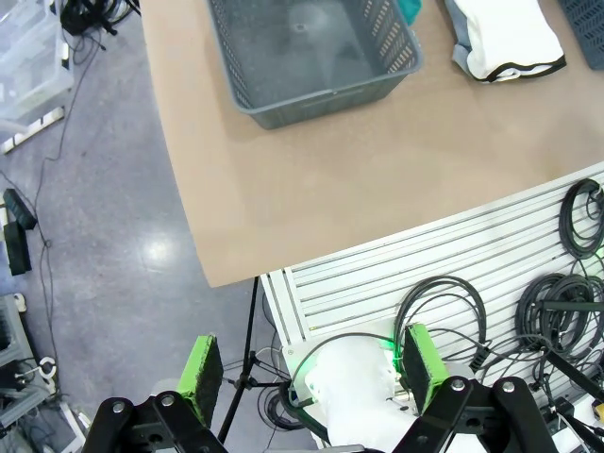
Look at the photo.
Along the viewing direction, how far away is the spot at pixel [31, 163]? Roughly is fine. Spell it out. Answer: five feet
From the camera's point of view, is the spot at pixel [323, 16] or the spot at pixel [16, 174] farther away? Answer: the spot at pixel [16, 174]
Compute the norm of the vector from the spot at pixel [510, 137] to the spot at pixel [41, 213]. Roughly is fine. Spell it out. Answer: six feet
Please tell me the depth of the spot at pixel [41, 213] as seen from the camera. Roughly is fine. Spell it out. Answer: five feet
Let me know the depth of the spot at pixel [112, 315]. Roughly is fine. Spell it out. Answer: five feet
